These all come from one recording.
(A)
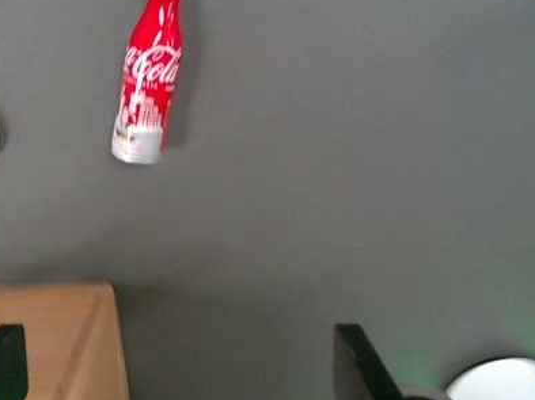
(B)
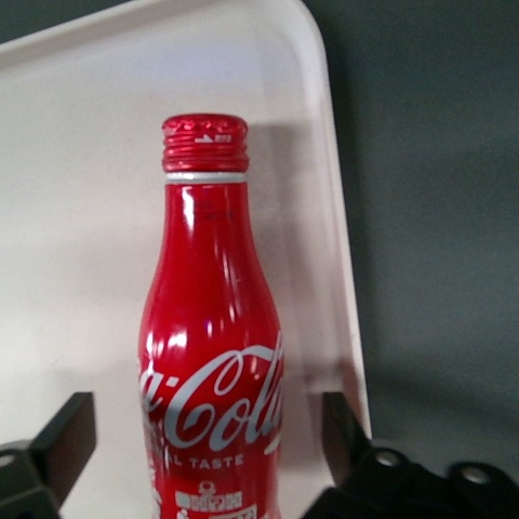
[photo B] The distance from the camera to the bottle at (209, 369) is 134 mm.
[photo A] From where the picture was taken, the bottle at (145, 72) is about 471 mm away.
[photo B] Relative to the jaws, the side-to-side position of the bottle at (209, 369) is 3 mm right.
